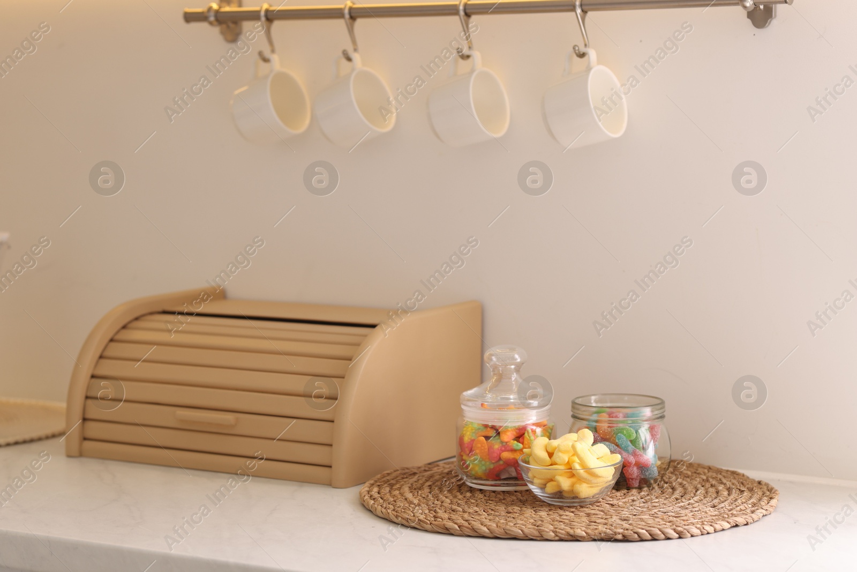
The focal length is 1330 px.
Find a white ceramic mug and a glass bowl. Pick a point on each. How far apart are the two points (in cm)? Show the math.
White ceramic mug: at (586, 105), depth ~ 129.4 cm
Glass bowl: at (571, 481), depth ~ 119.5 cm
Offset across the image ~ 35.2 cm
Depth offset = 129.4 - 119.5 = 9.9 cm
Distance = sqrt(offset across the image**2 + depth offset**2) = sqrt(35.2**2 + 9.9**2) = 36.6 cm
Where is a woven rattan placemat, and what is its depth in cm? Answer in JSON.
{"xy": [600, 520], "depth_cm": 116.8}
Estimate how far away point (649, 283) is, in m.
1.384
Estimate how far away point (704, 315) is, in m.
1.363
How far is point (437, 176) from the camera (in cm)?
147.4
